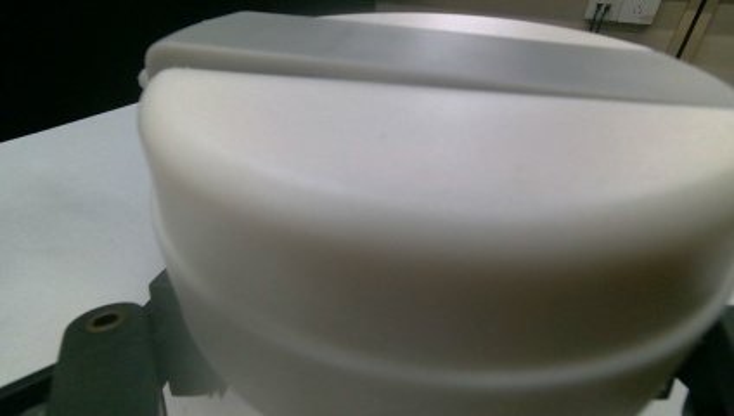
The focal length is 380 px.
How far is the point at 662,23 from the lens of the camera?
1.04m

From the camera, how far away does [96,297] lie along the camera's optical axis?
0.20 metres

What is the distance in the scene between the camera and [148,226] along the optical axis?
24.2 centimetres

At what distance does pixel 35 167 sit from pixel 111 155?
0.180ft

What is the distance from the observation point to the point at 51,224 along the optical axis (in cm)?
24.5

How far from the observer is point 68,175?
11.62 inches

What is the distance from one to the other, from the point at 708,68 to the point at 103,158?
1420 mm

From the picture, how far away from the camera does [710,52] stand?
102.1 centimetres

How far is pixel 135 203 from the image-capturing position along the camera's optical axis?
262 mm

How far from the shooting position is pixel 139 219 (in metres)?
0.25

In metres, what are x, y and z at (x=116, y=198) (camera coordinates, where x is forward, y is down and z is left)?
(0.268, -0.006, 0.179)

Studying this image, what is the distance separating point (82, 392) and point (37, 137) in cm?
41.9

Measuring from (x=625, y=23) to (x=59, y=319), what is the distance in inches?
55.31

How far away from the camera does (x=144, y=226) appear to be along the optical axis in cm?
24.2

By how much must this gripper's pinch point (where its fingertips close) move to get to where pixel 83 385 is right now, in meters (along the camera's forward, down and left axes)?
(-0.062, 0.018, 0.047)

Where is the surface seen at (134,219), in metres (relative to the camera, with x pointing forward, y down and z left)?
(0.249, 0.008, 0.155)

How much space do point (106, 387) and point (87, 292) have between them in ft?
0.61

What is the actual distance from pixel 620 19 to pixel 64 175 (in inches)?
53.36

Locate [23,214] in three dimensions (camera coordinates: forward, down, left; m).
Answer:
(0.253, 0.004, 0.232)
